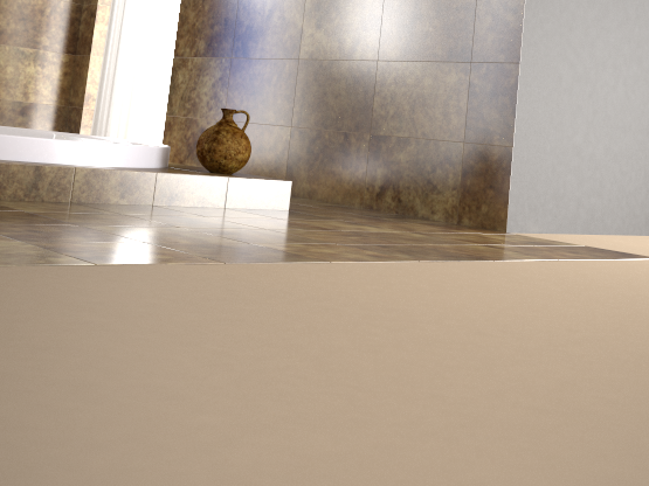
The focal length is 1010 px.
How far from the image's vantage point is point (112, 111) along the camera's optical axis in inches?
256

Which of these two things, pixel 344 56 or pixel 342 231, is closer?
pixel 342 231

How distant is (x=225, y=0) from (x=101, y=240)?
344cm

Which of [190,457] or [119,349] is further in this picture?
[119,349]

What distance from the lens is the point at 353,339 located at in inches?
65.4

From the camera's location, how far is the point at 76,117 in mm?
6950

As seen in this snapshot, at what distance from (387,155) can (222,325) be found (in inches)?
126

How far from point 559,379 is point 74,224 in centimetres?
174

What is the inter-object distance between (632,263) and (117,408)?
2.64 metres

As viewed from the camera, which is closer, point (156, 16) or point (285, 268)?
point (285, 268)

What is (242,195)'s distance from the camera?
4.11 metres

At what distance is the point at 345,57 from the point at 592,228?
1445mm

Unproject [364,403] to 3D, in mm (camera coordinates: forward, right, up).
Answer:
(1273, 48, -184)

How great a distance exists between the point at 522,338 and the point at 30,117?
5645 millimetres

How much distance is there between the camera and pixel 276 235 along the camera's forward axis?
3185mm

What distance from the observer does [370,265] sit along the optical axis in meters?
2.66

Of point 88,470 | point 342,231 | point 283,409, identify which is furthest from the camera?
point 342,231

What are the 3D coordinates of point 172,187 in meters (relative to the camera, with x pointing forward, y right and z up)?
(3.88, -0.57, 0.21)

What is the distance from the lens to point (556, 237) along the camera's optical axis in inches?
170

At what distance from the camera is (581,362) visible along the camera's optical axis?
1657 millimetres

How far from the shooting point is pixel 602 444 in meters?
1.20

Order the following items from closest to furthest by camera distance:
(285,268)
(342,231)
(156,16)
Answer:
(285,268)
(342,231)
(156,16)

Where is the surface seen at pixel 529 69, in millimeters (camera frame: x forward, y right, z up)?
(4271, 879, 733)
